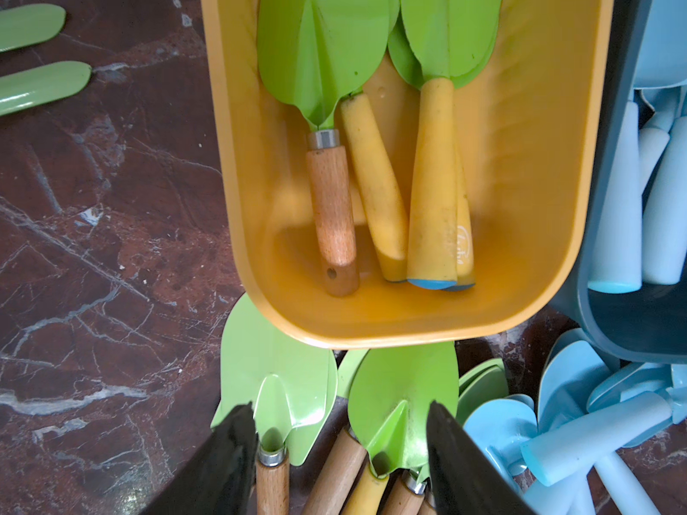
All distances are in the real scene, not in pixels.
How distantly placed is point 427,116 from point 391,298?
9.7 centimetres

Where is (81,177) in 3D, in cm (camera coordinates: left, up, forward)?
(15.6, 4.5, 16.8)

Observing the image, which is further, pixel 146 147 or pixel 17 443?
pixel 17 443

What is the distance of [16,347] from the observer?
0.599 feet

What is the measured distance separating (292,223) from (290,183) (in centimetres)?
2.4

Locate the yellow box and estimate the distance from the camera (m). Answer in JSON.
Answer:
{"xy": [554, 213], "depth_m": 0.151}

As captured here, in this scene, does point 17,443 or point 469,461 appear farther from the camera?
point 17,443

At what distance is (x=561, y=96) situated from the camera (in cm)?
14.5

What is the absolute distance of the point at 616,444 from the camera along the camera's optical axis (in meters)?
0.204

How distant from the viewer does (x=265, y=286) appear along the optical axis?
131 mm

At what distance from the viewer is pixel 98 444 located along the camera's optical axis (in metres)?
0.202

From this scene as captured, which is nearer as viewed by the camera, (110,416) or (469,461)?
(469,461)

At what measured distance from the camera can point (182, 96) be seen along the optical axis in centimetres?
16.7

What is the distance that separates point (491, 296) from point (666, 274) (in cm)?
14.9

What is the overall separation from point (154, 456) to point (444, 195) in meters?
0.259

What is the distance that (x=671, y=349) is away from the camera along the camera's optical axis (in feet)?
0.543

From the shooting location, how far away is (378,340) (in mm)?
137

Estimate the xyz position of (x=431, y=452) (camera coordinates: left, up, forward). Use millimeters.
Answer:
(-27, -57, 91)
